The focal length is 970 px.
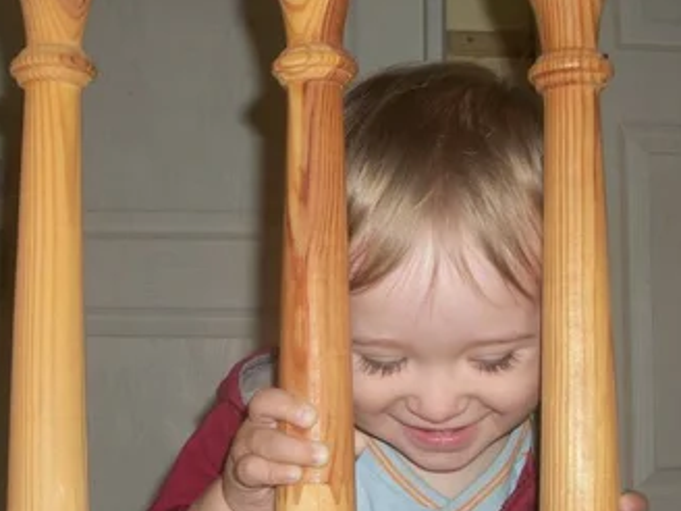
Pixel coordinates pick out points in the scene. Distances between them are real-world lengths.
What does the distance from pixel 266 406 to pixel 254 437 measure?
56 millimetres

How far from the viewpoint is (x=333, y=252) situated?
424 mm

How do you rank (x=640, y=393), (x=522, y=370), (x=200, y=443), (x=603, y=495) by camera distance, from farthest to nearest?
(x=640, y=393), (x=200, y=443), (x=522, y=370), (x=603, y=495)

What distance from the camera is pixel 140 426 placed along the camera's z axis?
1.75 meters

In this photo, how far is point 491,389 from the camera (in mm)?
736

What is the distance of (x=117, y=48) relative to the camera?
1.85 metres

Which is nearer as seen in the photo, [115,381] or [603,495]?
[603,495]

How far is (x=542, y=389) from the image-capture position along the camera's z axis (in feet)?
1.43

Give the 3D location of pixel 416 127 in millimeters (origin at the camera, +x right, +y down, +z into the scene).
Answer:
(58, -98, 764)

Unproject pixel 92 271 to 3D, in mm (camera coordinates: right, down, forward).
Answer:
(-465, 28, 1787)

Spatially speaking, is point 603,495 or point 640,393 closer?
point 603,495

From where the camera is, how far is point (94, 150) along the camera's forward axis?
181 centimetres

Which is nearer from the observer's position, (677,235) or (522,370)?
(522,370)

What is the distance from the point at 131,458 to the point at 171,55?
0.77m

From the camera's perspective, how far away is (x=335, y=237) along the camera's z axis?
426 mm

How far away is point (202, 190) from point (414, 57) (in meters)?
0.47

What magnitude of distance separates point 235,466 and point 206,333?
1.24m

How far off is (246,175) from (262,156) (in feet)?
0.15

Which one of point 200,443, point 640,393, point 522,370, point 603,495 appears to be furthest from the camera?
point 640,393

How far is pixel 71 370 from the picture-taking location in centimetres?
42

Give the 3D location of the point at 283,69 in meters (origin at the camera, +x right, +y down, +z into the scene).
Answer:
(-0.03, -0.08, 0.44)

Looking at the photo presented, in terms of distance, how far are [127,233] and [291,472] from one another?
1.45m

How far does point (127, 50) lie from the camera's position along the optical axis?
186 cm
